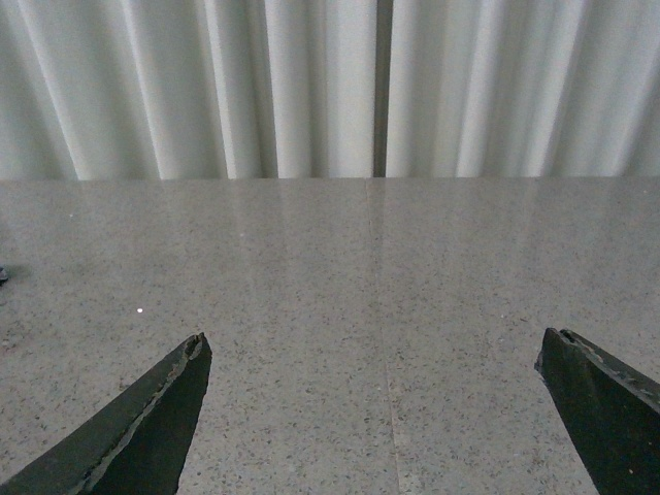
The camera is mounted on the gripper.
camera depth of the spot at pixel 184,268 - 17 inches
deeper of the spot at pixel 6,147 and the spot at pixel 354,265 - the spot at pixel 6,147
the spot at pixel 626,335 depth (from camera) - 13 inches
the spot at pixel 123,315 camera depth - 14 inches
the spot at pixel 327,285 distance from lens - 16 inches
